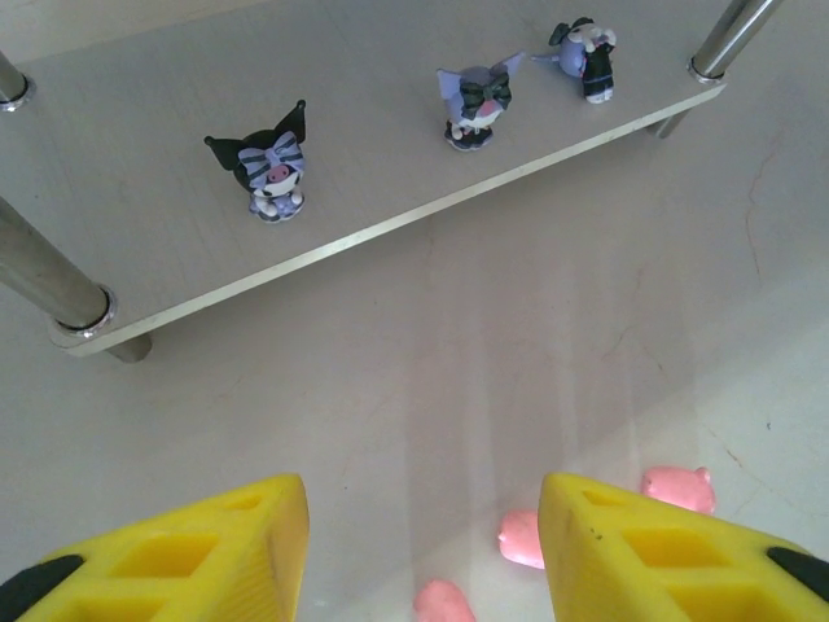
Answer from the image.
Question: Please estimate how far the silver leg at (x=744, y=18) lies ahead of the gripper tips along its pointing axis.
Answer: 335 mm

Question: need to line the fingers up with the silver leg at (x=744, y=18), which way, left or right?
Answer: Right

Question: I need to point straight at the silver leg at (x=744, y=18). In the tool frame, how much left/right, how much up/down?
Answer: Right by 224 mm; up by 103 mm

